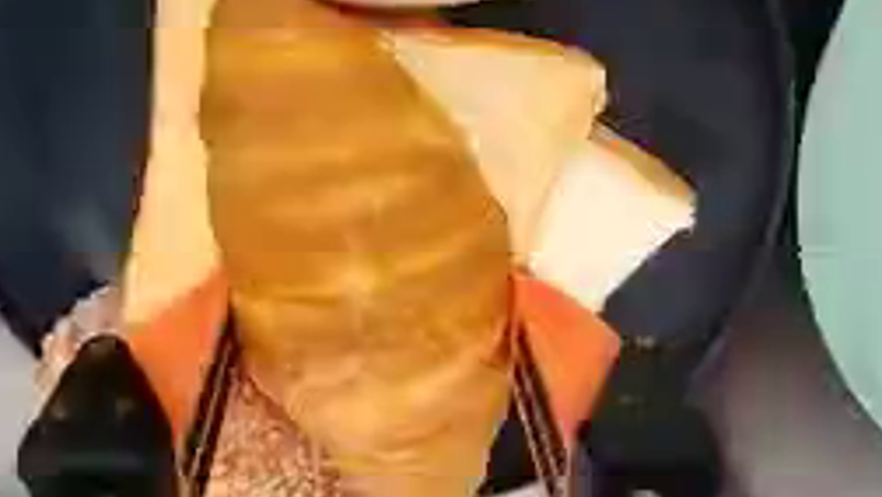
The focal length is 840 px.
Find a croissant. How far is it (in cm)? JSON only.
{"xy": [351, 208], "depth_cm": 16.5}
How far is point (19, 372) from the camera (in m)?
0.311
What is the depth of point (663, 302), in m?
0.245
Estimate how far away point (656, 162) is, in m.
0.228
